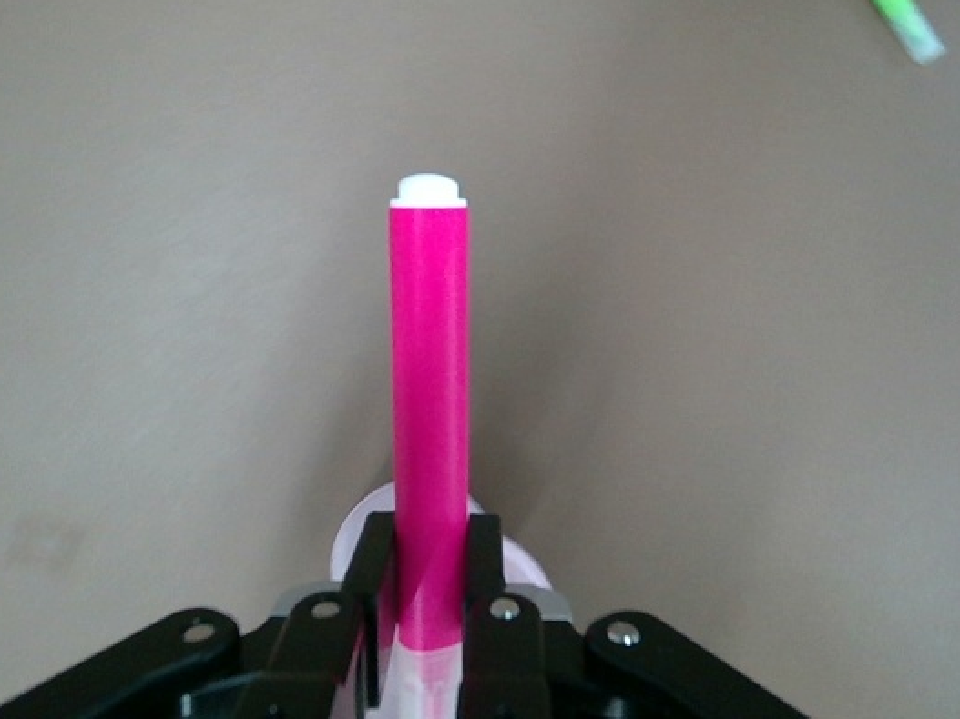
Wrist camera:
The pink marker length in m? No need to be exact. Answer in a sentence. Lengthwise, the pink marker comes in at around 0.10m.
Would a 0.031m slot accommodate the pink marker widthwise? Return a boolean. true
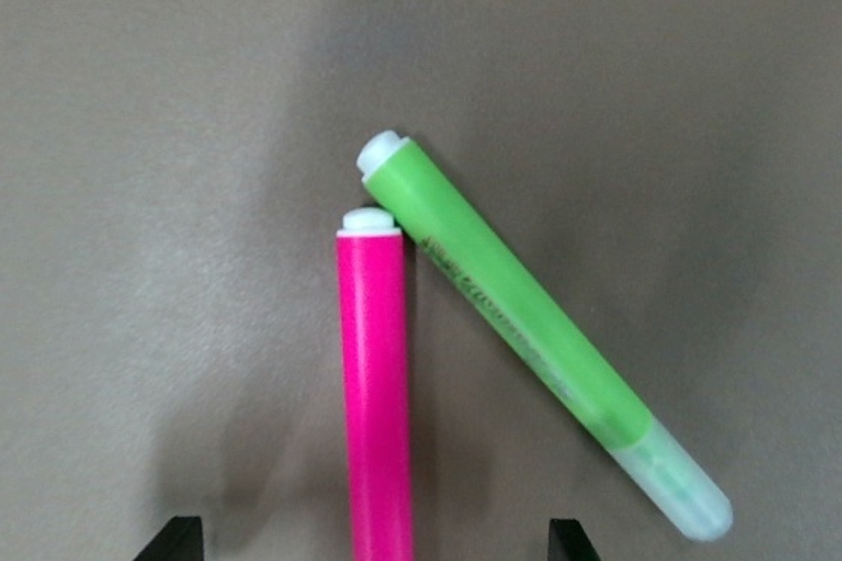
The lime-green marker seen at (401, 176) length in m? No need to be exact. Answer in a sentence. Lengthwise, the lime-green marker seen at (401, 176) comes in at around 0.13m.
